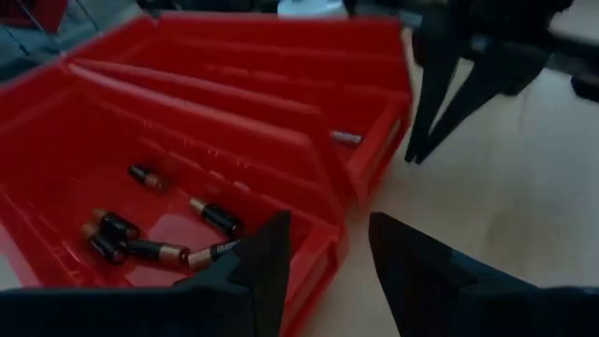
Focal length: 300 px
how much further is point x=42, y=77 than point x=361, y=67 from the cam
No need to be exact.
approx. 58 mm
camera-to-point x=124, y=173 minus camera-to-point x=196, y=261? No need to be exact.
approx. 95 mm
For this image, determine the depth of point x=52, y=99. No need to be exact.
approx. 278 mm
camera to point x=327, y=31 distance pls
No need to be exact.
approx. 211 mm
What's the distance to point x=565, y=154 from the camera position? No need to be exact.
approx. 217 mm
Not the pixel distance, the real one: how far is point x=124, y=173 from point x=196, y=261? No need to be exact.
approx. 151 mm
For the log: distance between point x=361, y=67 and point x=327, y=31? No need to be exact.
approx. 35 mm
